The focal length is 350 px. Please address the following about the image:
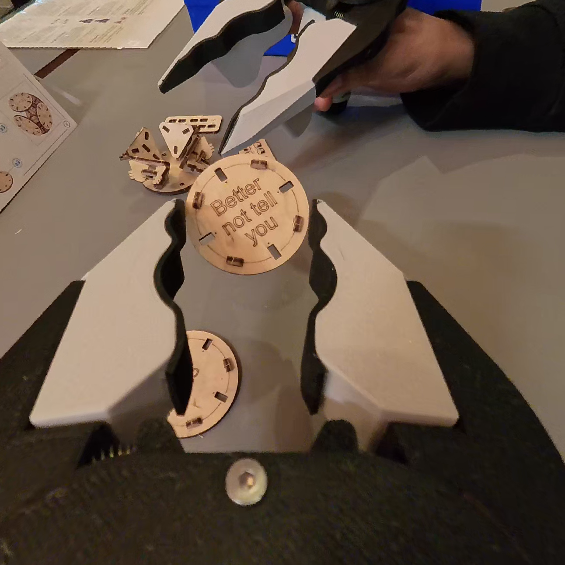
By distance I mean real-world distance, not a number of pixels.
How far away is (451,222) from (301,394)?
149 mm

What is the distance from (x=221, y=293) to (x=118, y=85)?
30.0cm

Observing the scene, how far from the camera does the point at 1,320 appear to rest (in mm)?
205

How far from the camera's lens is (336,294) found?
92 mm

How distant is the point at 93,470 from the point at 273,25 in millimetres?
251

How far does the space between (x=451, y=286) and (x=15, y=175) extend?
0.331 m

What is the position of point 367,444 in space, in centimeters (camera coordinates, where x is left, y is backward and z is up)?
(-1.5, -7.2, -3.0)

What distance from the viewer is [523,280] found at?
214 millimetres

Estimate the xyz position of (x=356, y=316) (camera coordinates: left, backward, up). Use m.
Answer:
(-0.017, -0.086, -0.007)

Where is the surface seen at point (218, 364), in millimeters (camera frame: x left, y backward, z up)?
(35, -187, -41)

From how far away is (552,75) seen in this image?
0.824 ft

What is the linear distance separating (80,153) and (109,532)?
0.325 metres

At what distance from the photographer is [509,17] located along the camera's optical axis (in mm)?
243

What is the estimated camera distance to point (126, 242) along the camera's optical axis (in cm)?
10.3

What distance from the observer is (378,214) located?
0.242m

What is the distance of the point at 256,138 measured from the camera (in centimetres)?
19.5

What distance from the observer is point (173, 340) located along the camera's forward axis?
0.250 ft
